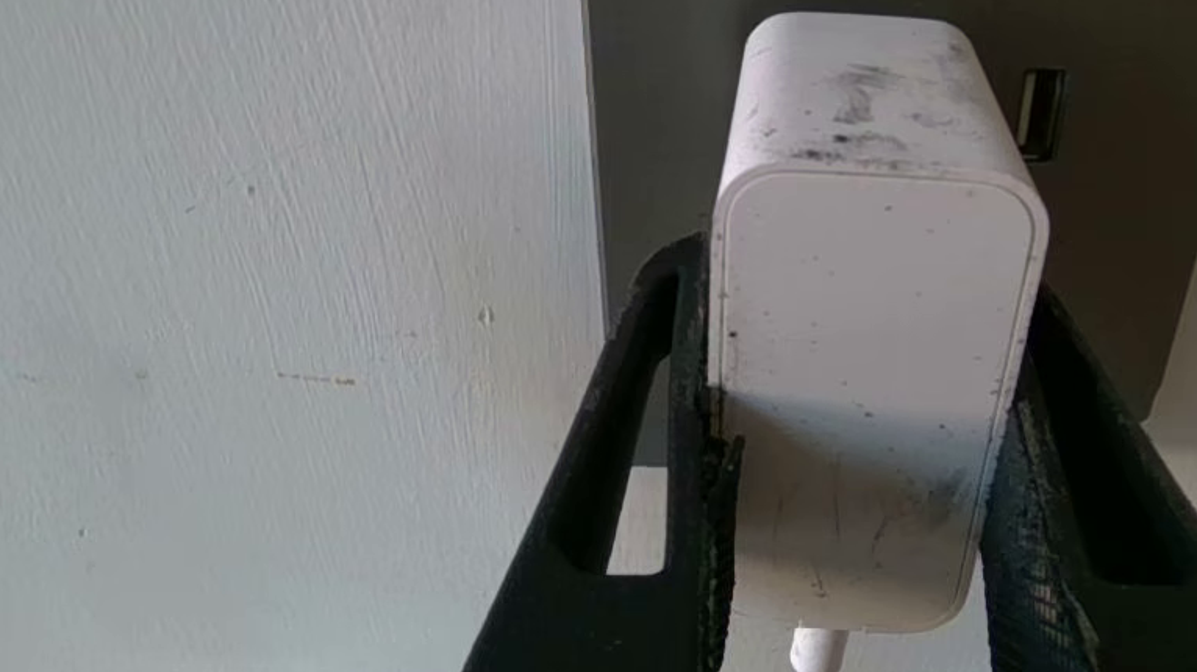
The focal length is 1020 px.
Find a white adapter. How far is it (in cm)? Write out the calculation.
Position in the image: (875, 211)
Edges: (710, 314), (1025, 331)
Size in pixels = sqrt((1025 - 710)**2 + (331 - 314)**2) = 315 px
Actual size ~ 3.0 cm
Distance from the camera = focal length * actual size / size in pixels = 1020 * 3.0 / 315 = 9.7 cm
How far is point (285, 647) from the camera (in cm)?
20.7
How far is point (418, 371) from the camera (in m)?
0.174
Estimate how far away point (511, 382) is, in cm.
17.4
